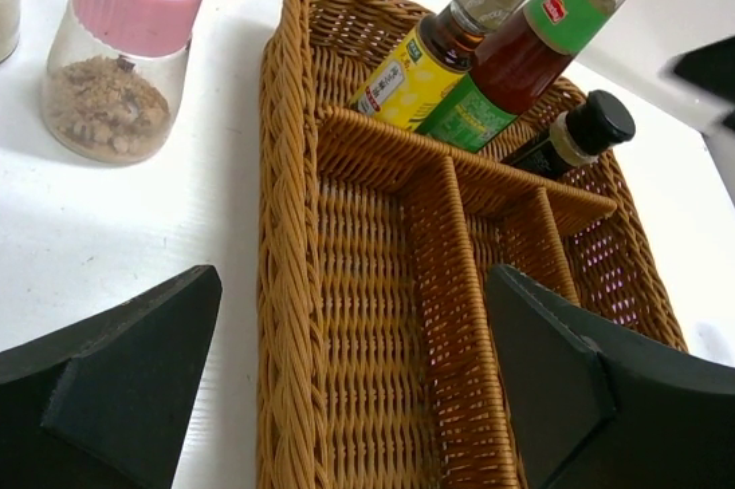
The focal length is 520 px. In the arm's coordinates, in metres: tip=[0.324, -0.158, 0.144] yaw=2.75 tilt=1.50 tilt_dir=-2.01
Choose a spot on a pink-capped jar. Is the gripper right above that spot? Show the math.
Pink-capped jar: pixel (118, 56)
Spot straight below the gripper: (206, 390)
Error right in the picture ≈ -0.080 m
Error up in the picture ≈ 0.103 m
Picture right, in the arm's axes = (cos(yaw), sin(yaw)) = (cos(2.75), sin(2.75)) = (-0.924, 0.382)
Picture up, in the arm's axes = (-sin(yaw), cos(yaw)) = (-0.382, -0.924)
Move = error right × picture right + error up × picture up = -0.080 × (-0.924, 0.382) + 0.103 × (-0.382, -0.924) = (0.035, -0.126) m
Target = tip + move = (0.324, -0.158) + (0.035, -0.126) = (0.359, -0.284) m
Length of the move = √(0.035² + (-0.126)²) = 0.131 m
Lined up (within 0.02 m)? 0.131 ≥ 0.02, so no
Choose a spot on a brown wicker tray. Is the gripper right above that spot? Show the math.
Brown wicker tray: pixel (384, 433)
Spot straight below the gripper: (206, 390)
Error right in the picture ≈ 0.093 m
Error up in the picture ≈ -0.009 m
Picture right, in the arm's axes = (cos(yaw), sin(yaw)) = (cos(2.75), sin(2.75)) = (-0.924, 0.382)
Picture up, in the arm's axes = (-sin(yaw), cos(yaw)) = (-0.382, -0.924)
Move = error right × picture right + error up × picture up = 0.093 × (-0.924, 0.382) + (-0.009) × (-0.382, -0.924) = (-0.082, 0.044) m
Target = tip + move = (0.324, -0.158) + (-0.082, 0.044) = (0.242, -0.114) m
Length of the move = √((-0.082)² + 0.044²) = 0.093 m
Lined up (within 0.02 m)? 0.093 ≥ 0.02, so no
